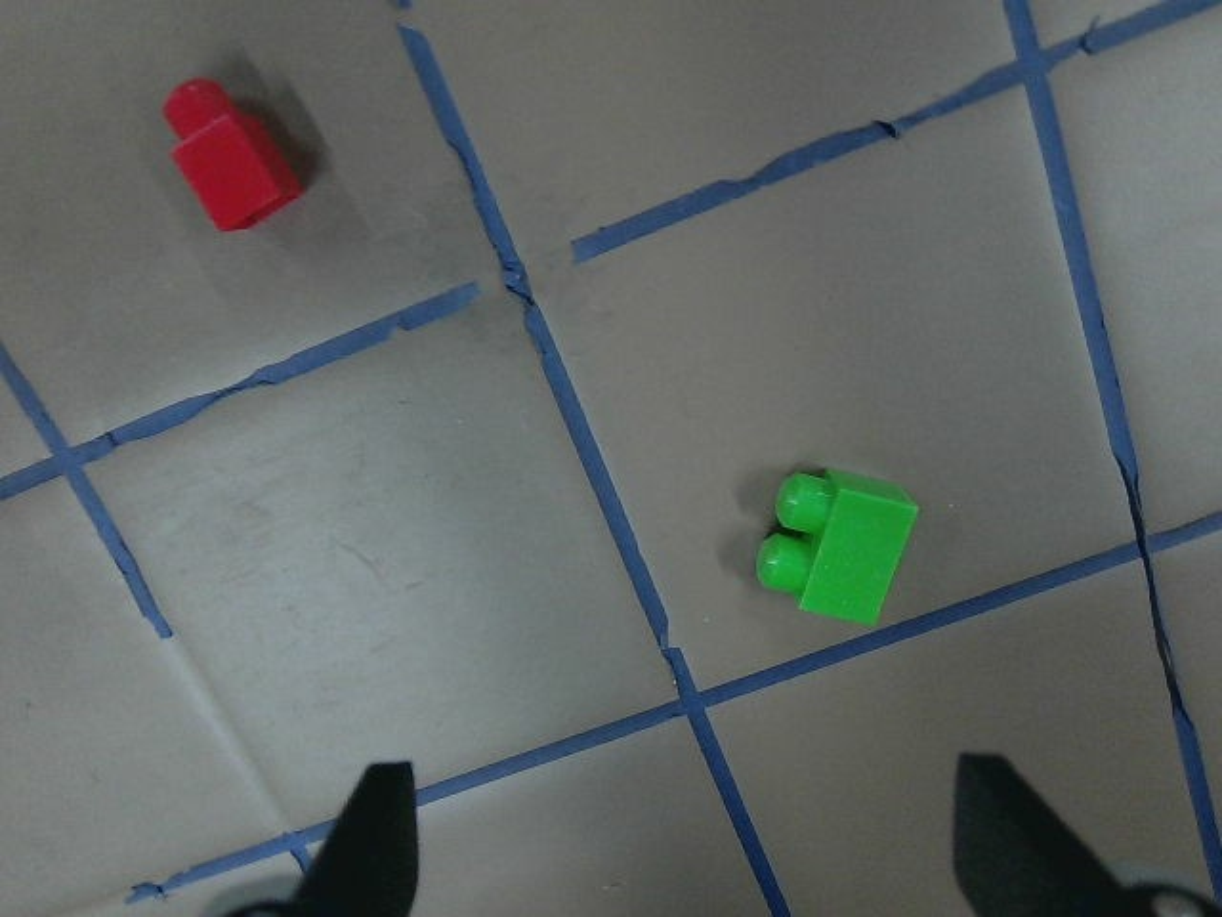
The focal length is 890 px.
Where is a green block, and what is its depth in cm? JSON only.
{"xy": [850, 524], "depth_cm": 40.2}
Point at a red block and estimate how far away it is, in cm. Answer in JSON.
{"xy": [231, 161], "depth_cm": 36.0}
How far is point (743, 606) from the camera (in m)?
0.452
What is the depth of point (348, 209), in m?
0.394
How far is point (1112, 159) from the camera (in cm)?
38.4
